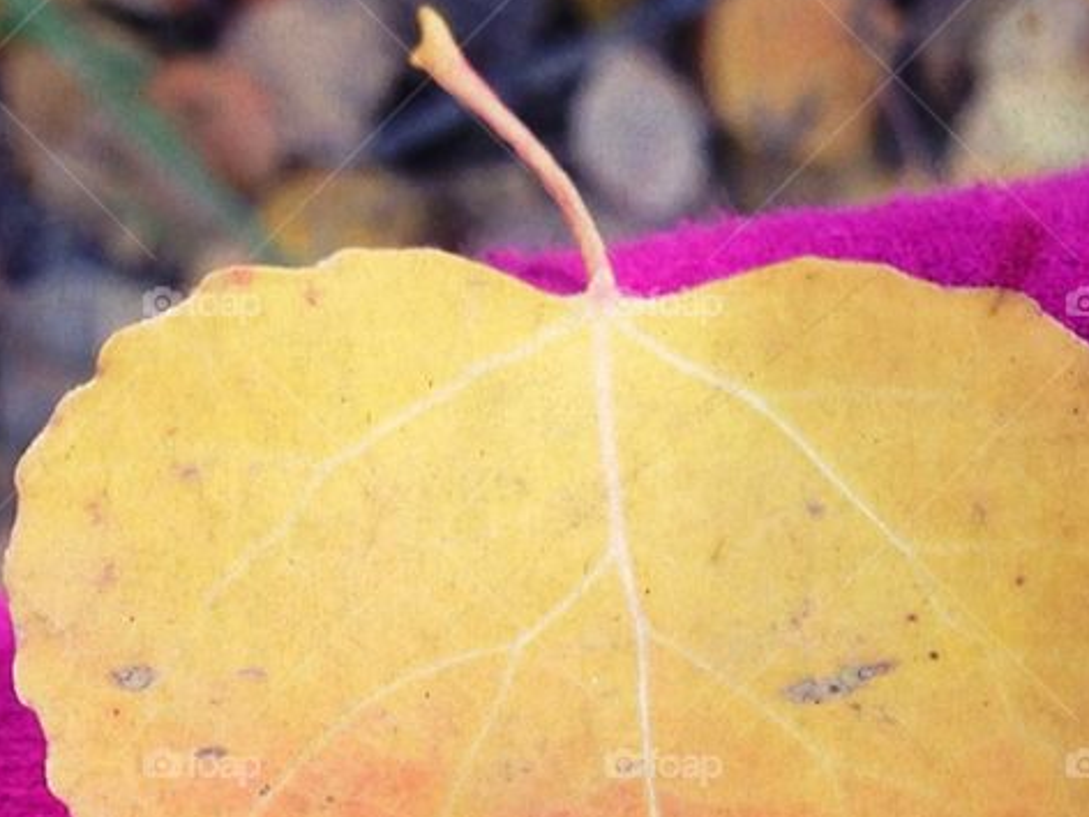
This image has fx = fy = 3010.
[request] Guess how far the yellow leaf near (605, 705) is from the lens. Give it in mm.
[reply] 137 millimeters
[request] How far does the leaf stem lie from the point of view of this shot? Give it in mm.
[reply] 141 millimeters
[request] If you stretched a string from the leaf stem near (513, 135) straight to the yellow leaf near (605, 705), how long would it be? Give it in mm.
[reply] 27 millimeters
